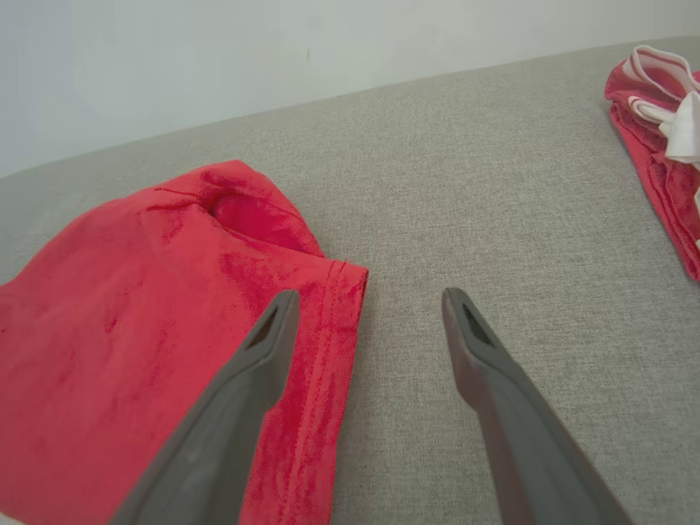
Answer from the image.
- the surface at (248, 363) ↔ the surface at (166, 342) distance: 10 cm
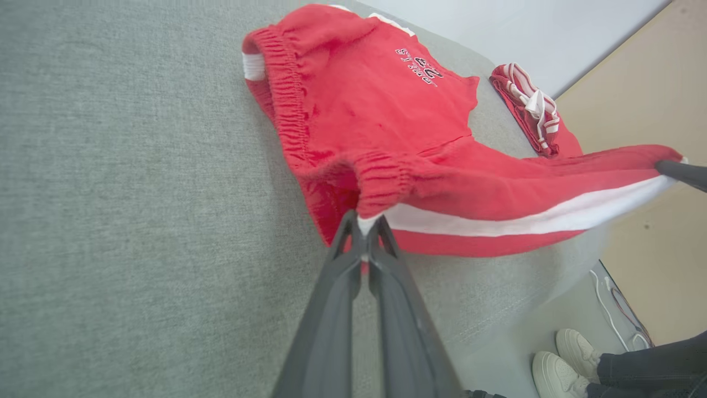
- the surface at (592, 58) ↔ the shorts at (387, 127) distance: 139 cm
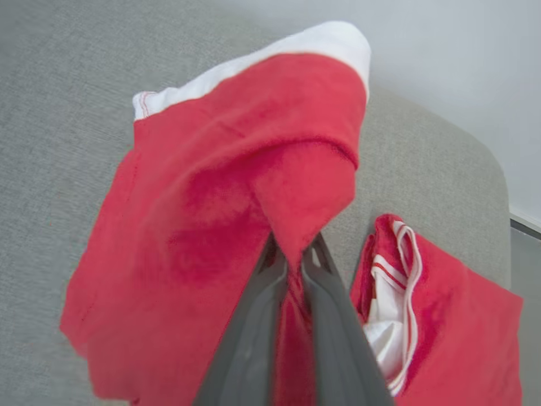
- the surface at (123, 125) ↔ the surface at (19, 68) distance: 9 cm
